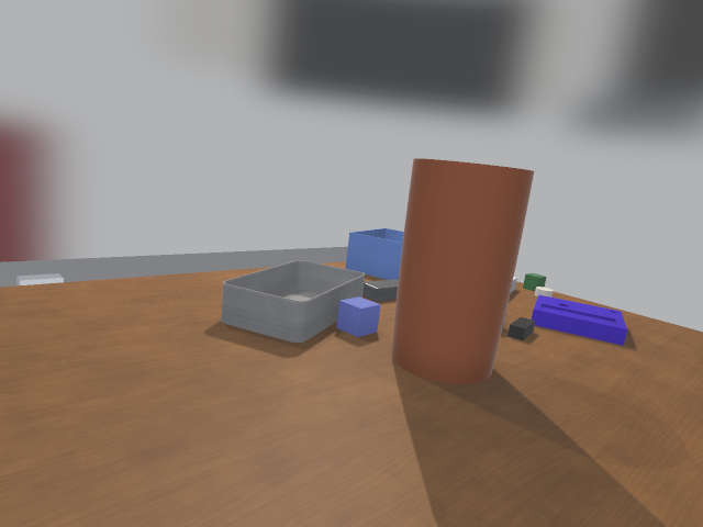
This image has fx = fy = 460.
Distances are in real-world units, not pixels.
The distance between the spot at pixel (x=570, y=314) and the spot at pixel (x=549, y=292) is 0.196 meters.
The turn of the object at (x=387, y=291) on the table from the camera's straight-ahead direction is 51 degrees.
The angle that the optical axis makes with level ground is 12 degrees.
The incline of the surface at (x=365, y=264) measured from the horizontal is 90 degrees.
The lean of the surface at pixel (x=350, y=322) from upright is 0 degrees.
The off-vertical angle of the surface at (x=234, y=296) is 0 degrees.
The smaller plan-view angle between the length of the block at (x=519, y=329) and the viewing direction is 34 degrees.
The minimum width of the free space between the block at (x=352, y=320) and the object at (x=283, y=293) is 0.011 meters.
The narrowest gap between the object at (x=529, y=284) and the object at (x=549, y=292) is 0.019 meters.
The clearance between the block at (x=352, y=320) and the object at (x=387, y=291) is 0.130 meters.
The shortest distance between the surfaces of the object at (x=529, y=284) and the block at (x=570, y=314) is 0.152 meters.
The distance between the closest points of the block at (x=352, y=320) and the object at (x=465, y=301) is 0.048 meters.
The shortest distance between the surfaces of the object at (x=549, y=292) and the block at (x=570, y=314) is 0.101 meters.
